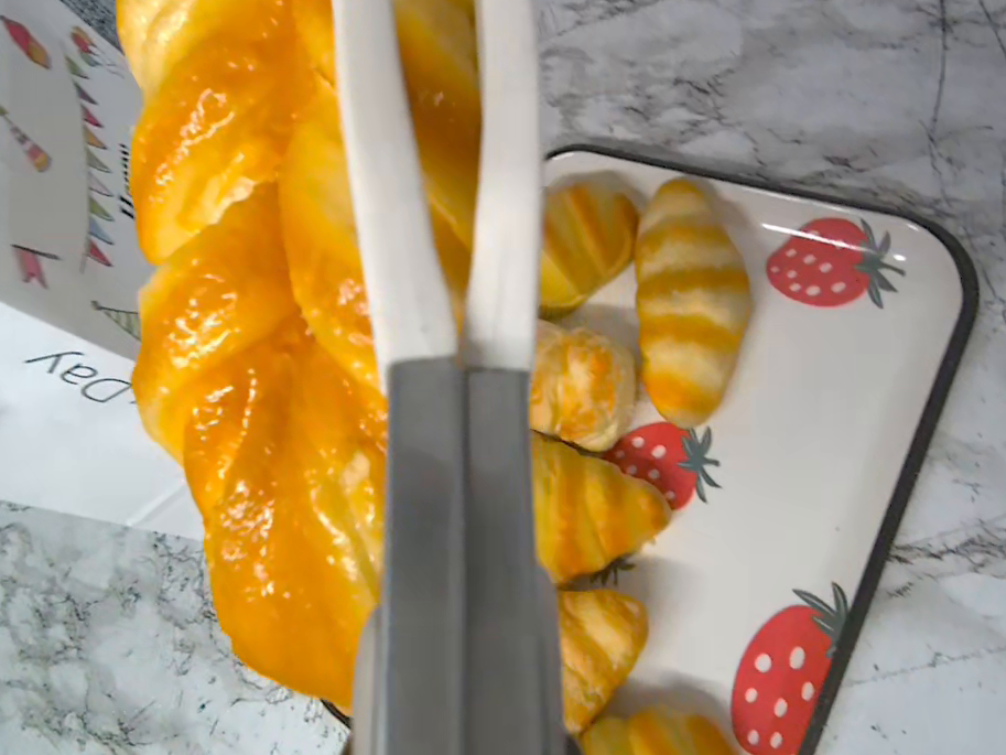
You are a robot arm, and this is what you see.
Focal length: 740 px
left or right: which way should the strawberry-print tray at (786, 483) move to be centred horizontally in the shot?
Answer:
left
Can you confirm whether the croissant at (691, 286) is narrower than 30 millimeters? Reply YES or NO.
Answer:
NO
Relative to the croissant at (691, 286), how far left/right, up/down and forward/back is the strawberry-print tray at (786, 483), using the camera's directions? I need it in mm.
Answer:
right by 43 millimeters, then down by 94 millimeters, then back by 17 millimeters
